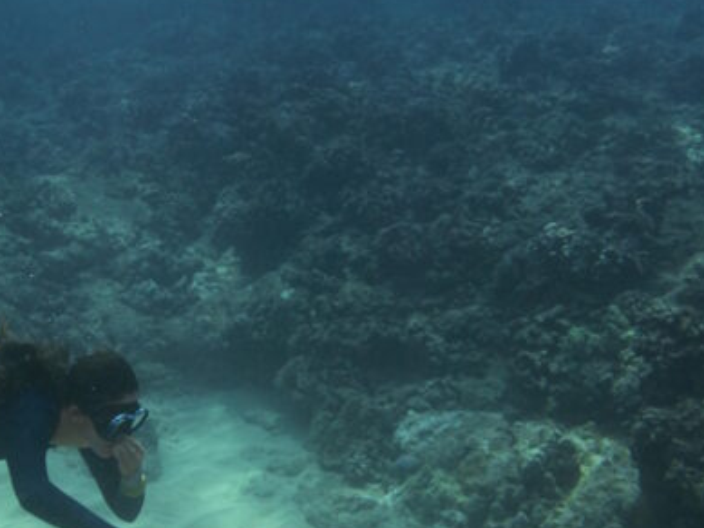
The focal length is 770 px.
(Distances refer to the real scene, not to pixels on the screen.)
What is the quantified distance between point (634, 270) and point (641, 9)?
1989 centimetres

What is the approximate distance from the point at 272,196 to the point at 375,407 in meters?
4.10

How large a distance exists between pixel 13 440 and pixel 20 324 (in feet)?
22.2

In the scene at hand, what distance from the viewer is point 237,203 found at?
453 inches

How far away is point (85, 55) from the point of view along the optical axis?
23311 mm

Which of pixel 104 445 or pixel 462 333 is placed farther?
pixel 462 333

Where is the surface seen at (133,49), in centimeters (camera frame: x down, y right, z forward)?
(-686, -706, 2361)

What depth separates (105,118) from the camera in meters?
16.4

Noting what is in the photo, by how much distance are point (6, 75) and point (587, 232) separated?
17461mm

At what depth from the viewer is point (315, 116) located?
12.8 metres

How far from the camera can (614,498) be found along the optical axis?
6.36 m

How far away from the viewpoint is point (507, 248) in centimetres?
901

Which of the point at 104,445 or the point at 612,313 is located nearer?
the point at 104,445

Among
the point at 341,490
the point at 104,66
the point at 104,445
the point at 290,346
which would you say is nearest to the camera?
the point at 104,445

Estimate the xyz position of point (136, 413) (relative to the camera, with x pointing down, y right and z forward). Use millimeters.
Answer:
(724, -1062, 3656)

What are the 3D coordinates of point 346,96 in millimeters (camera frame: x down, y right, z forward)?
(-2963, -178, 13632)

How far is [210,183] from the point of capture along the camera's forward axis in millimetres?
12640

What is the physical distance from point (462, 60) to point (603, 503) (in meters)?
13.8

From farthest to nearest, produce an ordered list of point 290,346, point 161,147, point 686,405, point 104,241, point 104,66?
1. point 104,66
2. point 161,147
3. point 104,241
4. point 290,346
5. point 686,405

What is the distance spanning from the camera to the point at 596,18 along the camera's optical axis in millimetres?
23313

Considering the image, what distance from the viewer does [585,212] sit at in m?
9.32

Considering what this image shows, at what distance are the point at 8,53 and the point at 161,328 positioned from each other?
17.1 metres

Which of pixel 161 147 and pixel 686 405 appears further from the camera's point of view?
pixel 161 147
